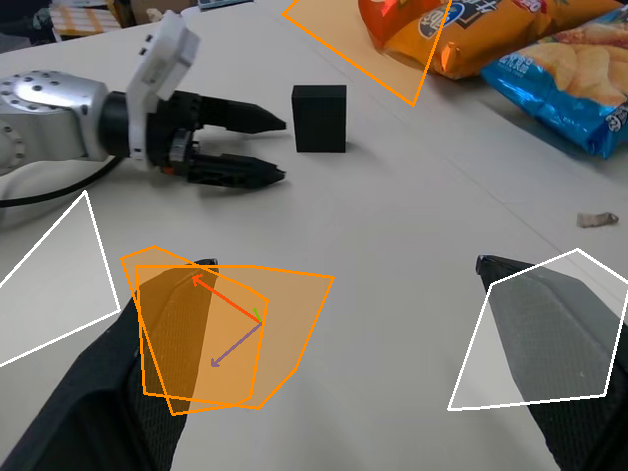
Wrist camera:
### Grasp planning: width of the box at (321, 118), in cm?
4.3 cm.

